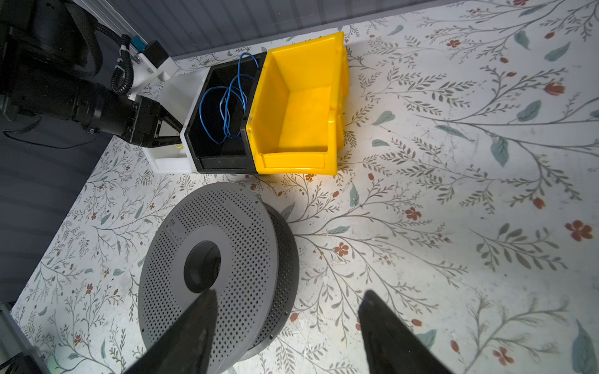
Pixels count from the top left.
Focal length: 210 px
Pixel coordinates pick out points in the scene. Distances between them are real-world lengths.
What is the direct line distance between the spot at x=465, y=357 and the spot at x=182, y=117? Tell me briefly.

Approximately 551 millimeters.

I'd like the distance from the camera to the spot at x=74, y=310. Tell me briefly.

398 millimeters from the camera.

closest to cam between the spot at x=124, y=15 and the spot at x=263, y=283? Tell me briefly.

That would be the spot at x=263, y=283.

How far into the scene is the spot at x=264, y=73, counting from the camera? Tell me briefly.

Maybe 317 millimeters.

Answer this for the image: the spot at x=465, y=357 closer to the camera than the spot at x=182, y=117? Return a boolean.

True

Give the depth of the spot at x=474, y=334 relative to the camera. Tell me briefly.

It's roughly 188 millimeters from the lens.

